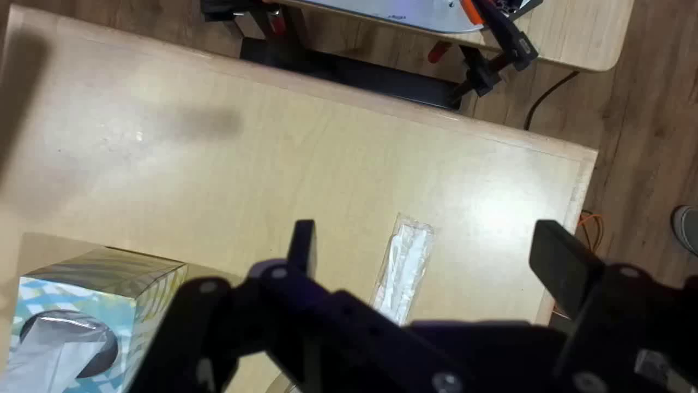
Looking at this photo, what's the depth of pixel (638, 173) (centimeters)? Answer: 128.0 centimeters
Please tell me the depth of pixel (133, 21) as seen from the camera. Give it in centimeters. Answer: 120.1 centimeters
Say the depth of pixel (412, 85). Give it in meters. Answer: 1.037 meters
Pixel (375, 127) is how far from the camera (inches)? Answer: 19.8 inches
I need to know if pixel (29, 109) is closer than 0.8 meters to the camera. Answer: yes
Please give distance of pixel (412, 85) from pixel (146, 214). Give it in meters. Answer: 0.742 meters
